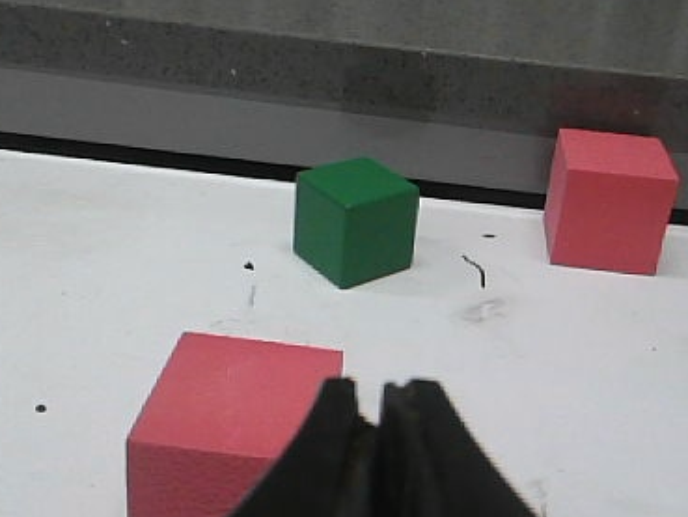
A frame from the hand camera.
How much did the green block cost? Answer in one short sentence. I can't tell its price from a photo.
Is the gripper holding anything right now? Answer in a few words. No, it appears empty.
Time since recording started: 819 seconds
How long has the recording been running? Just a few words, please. 819 seconds
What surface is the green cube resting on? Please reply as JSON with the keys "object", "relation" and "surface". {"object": "green cube", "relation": "on", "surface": "white tabletop"}
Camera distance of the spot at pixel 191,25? 555 millimeters
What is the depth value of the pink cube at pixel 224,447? 284 millimeters
